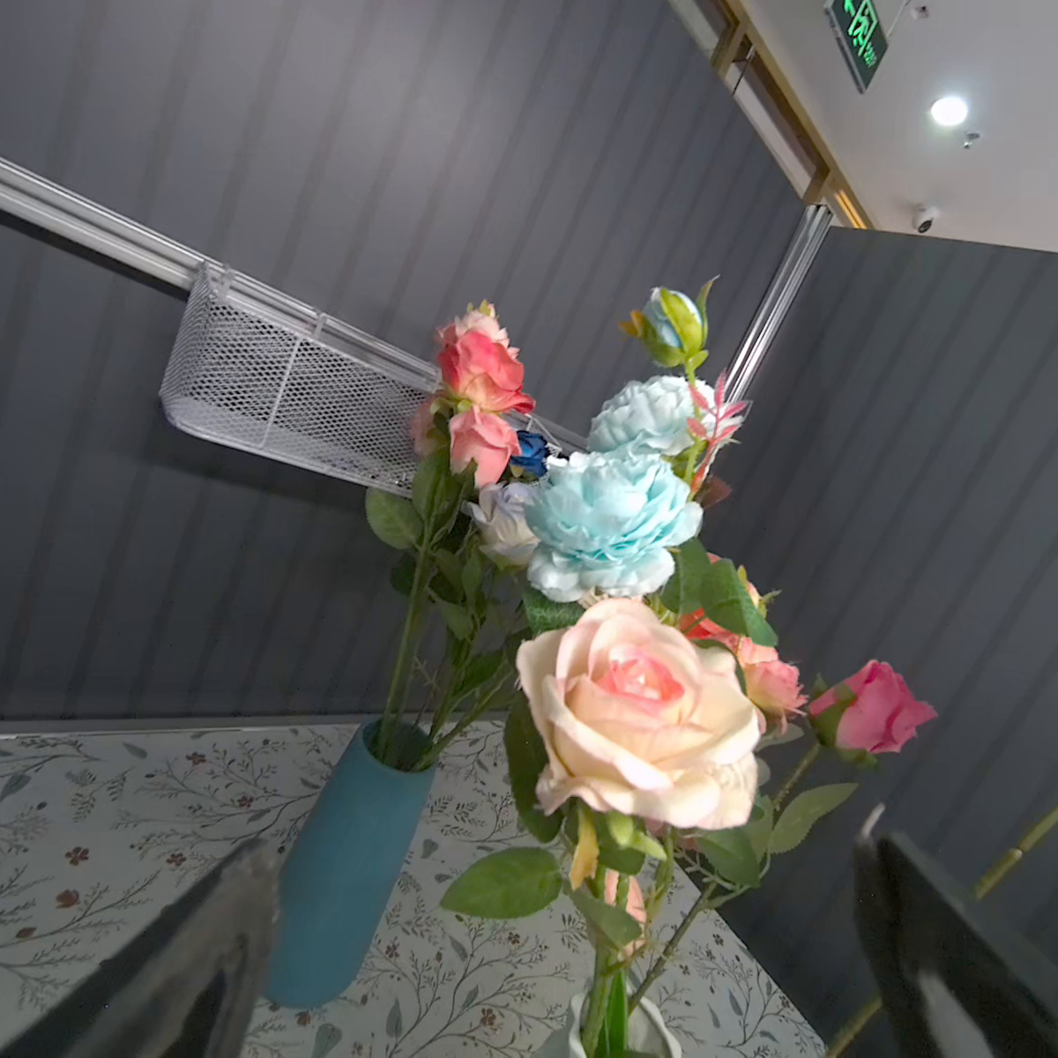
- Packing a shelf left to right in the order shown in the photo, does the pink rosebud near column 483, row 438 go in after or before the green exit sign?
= before
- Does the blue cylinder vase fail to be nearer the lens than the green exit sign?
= no
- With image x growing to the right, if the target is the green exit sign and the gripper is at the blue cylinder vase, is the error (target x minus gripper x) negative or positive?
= positive
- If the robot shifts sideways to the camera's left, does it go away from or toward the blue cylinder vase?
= toward
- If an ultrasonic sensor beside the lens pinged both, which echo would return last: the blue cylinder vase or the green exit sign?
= the green exit sign
